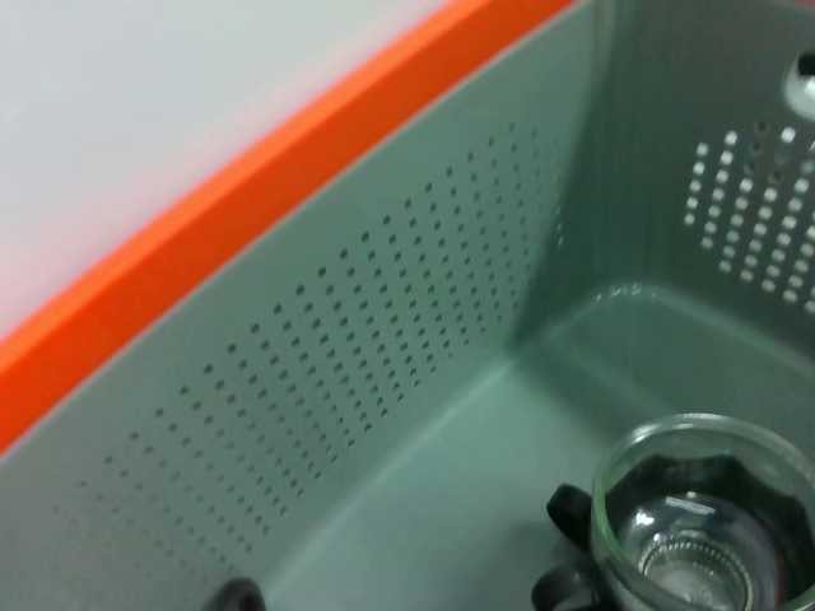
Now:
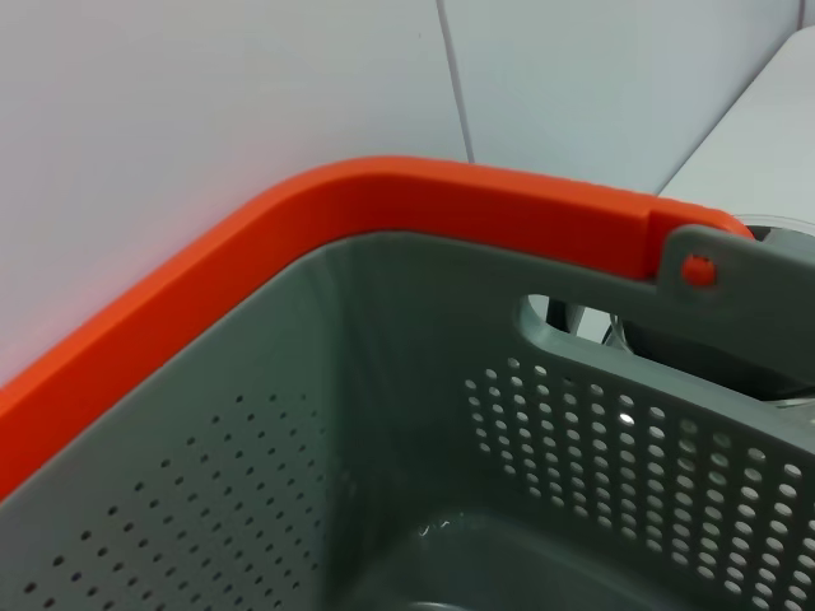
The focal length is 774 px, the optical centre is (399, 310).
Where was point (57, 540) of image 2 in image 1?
[370, 216]
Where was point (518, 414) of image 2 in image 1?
[743, 182]
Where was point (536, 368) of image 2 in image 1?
[784, 133]
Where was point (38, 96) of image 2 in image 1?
out of view
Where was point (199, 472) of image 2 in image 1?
[467, 189]
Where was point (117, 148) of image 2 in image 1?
out of view
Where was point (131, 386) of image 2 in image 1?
[448, 91]
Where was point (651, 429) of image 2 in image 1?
out of view
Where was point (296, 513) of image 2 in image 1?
[515, 251]
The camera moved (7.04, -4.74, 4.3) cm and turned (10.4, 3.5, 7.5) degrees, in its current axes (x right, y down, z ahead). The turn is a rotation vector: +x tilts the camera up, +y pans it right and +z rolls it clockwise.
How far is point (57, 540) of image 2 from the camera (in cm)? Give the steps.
In image 1: (370, 216)
Lens distortion: small
Corrected for the turn = (370, 216) rotated by (-10.4, -3.5, -7.5) degrees = (320, 364)
Shift in x = 320 - 57 = 263 px
Pixels from centre = 320 - 399 = -79 px
Depth = (focal length · move right - pixels from centre · move ahead) / shift = (774 · 7.04 - (-79) · 4.3) / 263 = (5448.96 - (-339.7)) / 263 = 5788.66 / 263 = 22.0 cm
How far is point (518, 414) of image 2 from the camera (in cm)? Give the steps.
In image 1: (743, 182)
Lens distortion: small
Corrected for the turn = (743, 182) rotated by (-10.4, -3.5, -7.5) degrees = (673, 286)
Shift in x = 673 - 518 = 155 px
Pixels from centre = 673 - 399 = 274 px
Depth = (focal length · move right - pixels from centre · move ahead) / shift = (774 · 7.04 - 274 · 4.3) / 155 = (5448.96 - 1178.2) / 155 = 4270.76 / 155 = 27.6 cm
